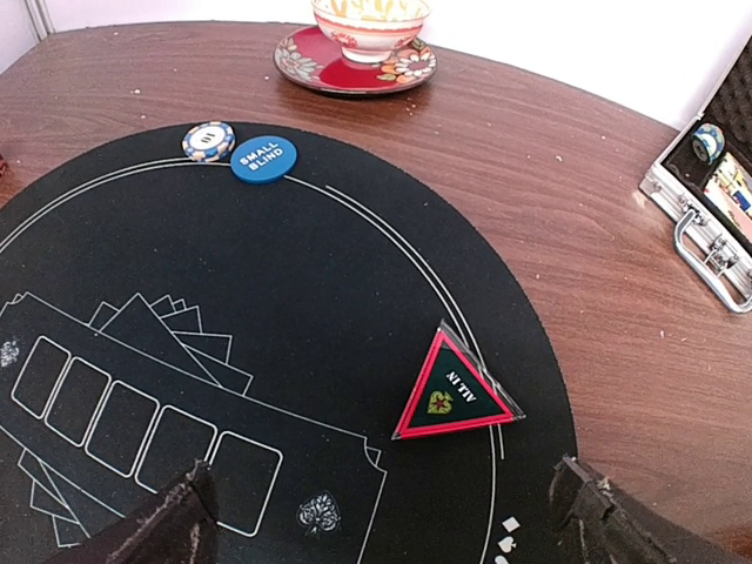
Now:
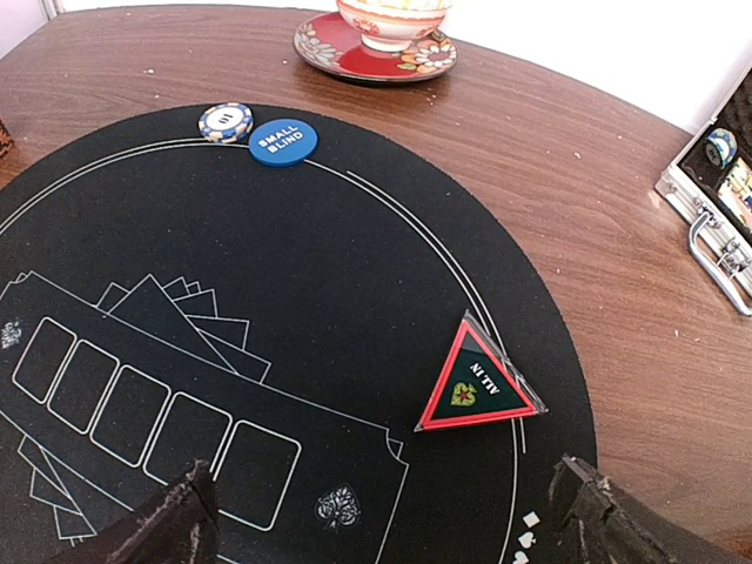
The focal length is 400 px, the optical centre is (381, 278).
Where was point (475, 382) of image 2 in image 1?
[451, 390]
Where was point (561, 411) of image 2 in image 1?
[539, 417]
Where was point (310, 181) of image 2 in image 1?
[290, 197]
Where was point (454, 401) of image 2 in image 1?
[430, 409]
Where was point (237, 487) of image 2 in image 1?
[223, 494]
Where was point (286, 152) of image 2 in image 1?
[266, 169]
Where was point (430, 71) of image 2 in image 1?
[410, 80]
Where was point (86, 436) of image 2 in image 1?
[81, 449]
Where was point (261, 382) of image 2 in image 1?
[244, 394]
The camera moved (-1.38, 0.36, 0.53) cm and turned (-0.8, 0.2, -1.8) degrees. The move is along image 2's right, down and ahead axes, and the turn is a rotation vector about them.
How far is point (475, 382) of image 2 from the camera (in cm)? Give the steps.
Same point in image 1: (451, 390)
Lens distortion: small
Without the rotation = (451, 390) rotated by (0.8, -0.2, 1.8) degrees = (446, 386)
Shift in x = 446 - 475 = -29 px
Pixels from centre = 446 - 381 = 65 px
Depth = (focal length × move right - pixels from centre × move ahead) / shift = (400 × (-1.38) - 65 × 0.53) / (-29) = (-552 - 34.45) / (-29) = -586.45 / (-29) = 20.2 cm
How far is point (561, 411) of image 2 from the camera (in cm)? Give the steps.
Same point in image 1: (539, 417)
Lens distortion: too large to triangulate
Depth by eye ≈ 19.3 cm
